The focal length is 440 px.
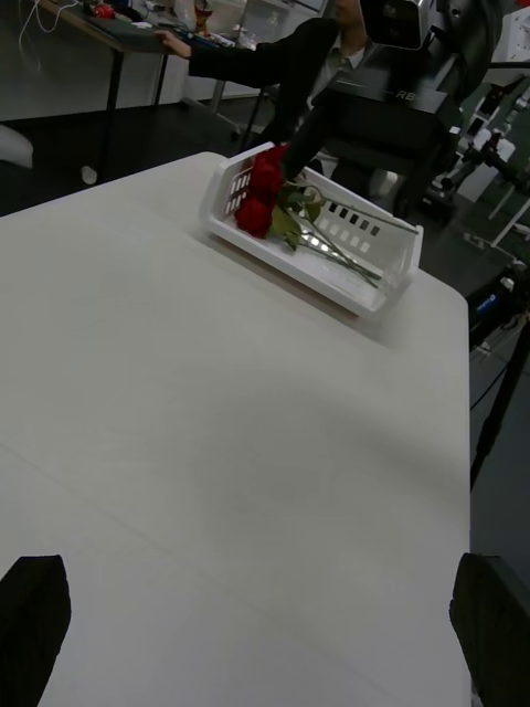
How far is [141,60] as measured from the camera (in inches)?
110.58

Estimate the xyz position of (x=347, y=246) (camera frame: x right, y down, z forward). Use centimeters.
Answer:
(18.2, -23.0, 93.1)

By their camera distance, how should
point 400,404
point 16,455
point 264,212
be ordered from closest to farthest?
point 16,455 < point 400,404 < point 264,212

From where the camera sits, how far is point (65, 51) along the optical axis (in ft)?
7.309

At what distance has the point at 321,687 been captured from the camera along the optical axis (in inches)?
13.26

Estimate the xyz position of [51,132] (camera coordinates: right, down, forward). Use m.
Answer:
(-1.158, -1.218, 2.351)

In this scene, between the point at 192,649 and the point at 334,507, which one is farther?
the point at 334,507

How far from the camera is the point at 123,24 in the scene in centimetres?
167.7

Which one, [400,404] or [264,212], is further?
[264,212]

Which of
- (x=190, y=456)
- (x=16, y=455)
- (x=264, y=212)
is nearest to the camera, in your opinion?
(x=16, y=455)

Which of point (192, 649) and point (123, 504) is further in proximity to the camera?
point (123, 504)

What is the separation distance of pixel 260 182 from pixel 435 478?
56.2 cm

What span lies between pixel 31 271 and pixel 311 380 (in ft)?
1.270

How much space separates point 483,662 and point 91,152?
2731 millimetres

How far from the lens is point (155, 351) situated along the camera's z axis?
522mm

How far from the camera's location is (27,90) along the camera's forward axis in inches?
85.00

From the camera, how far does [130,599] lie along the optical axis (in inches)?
13.00

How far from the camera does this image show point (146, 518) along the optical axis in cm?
37.8

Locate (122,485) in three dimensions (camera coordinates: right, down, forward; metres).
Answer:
(-0.127, 0.119, 0.391)

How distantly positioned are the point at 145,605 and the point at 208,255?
20.72 inches

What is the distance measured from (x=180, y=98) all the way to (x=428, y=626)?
3878 millimetres

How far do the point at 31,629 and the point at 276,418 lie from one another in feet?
1.443

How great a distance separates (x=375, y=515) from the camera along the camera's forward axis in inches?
18.69
